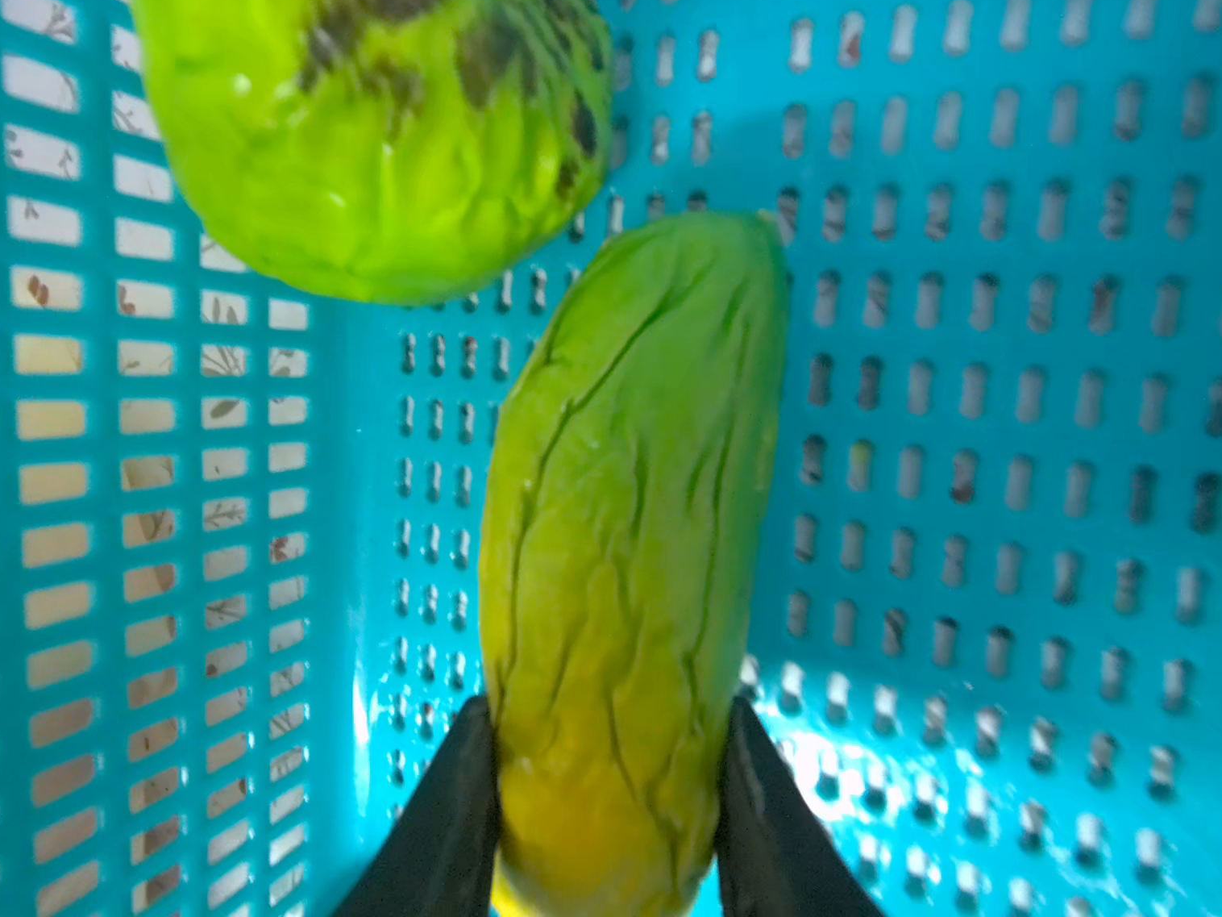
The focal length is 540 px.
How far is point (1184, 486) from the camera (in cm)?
9.3
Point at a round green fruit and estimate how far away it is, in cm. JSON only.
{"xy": [376, 118], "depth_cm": 6.6}
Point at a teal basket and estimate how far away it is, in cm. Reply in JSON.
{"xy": [1095, 368], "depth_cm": 9.5}
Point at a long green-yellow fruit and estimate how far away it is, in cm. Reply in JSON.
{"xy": [636, 494], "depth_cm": 7.4}
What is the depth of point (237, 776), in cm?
13.0
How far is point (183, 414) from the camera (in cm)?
11.3
